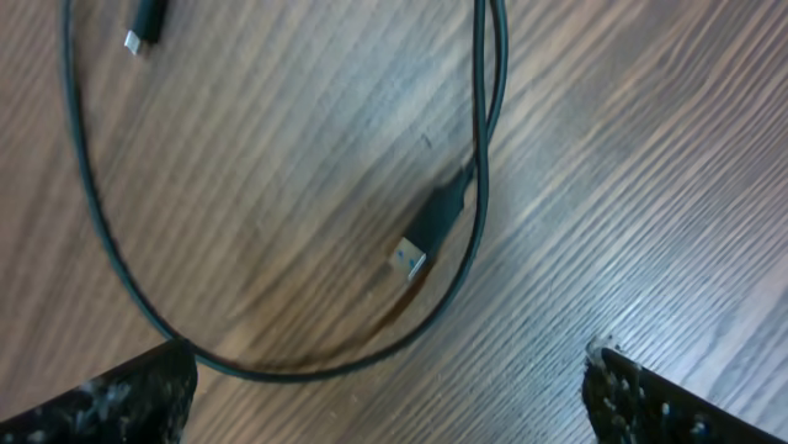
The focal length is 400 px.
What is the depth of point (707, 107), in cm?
15.5
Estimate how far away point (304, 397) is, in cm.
18.2
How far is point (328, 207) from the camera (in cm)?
17.1
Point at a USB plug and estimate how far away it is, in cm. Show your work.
Position in the image: (431, 226)
Endpoints: (403, 273), (464, 168)
Size in the image = sqrt((464 - 403)**2 + (273 - 168)**2) = 121 px
Physical size ~ 5.1 cm
Depth = focal length * physical size / size in the image = 400 * 5.1 / 121 = 16.9 cm
